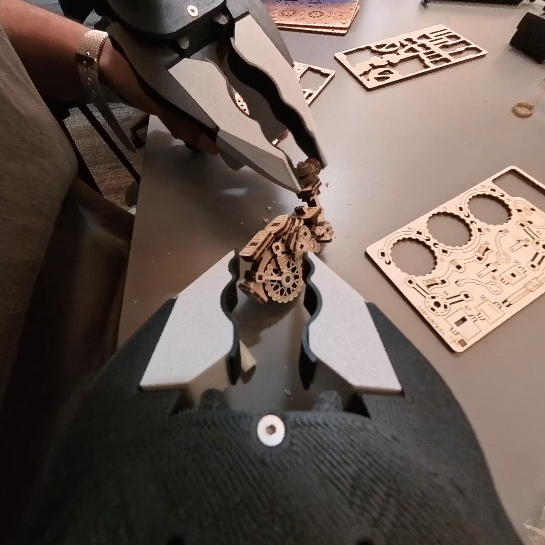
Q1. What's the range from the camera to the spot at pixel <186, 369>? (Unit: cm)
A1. 6.6 cm

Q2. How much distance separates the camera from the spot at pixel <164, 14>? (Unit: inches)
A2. 5.0 in

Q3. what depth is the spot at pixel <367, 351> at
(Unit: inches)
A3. 2.8 in

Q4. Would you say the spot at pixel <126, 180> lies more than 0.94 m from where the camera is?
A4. Yep

